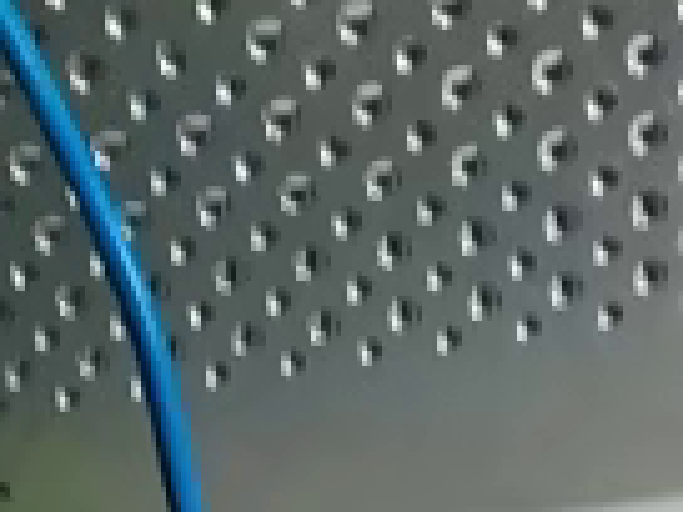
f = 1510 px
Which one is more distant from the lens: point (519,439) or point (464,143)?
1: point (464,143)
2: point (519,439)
2
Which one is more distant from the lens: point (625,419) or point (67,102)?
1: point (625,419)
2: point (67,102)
1
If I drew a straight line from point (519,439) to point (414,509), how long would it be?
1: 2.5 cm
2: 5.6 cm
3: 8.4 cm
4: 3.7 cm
4
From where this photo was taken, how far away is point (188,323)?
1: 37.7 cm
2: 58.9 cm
1
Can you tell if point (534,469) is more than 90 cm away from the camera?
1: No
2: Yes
1
